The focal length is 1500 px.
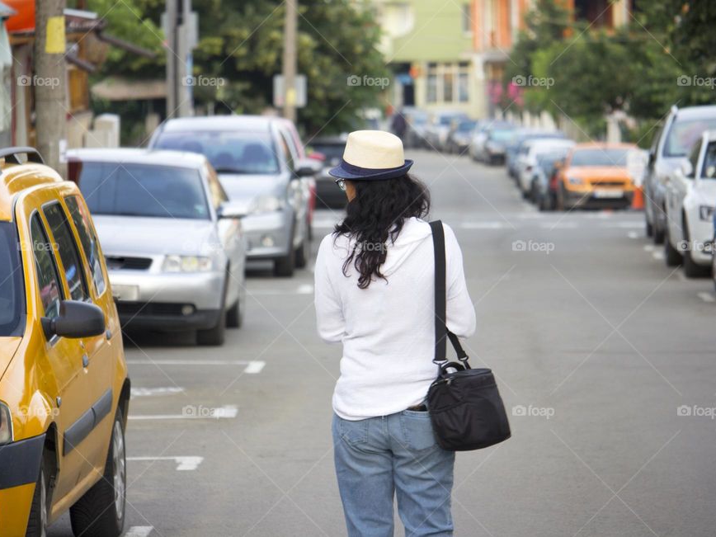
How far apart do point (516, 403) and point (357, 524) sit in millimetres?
5589

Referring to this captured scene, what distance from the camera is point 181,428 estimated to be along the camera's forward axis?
9691 mm

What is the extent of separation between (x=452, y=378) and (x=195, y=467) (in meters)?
4.17

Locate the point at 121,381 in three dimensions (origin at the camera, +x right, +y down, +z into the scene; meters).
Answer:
(-1.13, 0.54, 7.12)

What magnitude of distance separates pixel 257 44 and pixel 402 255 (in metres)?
36.6

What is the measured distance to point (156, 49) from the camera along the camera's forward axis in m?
32.6

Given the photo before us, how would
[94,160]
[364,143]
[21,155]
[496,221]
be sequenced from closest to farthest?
[364,143], [21,155], [94,160], [496,221]

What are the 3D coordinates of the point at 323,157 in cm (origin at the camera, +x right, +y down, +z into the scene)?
(-76, -245, 3322)

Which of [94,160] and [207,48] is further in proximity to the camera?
[207,48]

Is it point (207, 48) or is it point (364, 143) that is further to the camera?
point (207, 48)

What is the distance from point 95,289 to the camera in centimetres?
701

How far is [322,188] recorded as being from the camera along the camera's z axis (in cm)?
3161

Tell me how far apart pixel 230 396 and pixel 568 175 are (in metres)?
22.4

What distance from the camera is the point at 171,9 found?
27.8 meters

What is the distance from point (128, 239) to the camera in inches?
513

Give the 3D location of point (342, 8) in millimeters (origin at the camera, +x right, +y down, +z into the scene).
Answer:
(-422, -7185, 41374)

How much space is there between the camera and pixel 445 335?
4.69 meters

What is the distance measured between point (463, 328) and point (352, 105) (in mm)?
38351

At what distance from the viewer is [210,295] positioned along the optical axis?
42.6 feet

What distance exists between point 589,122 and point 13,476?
137 feet

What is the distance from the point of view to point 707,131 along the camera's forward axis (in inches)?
752

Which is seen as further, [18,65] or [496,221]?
[496,221]

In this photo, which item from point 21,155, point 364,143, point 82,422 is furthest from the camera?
point 21,155
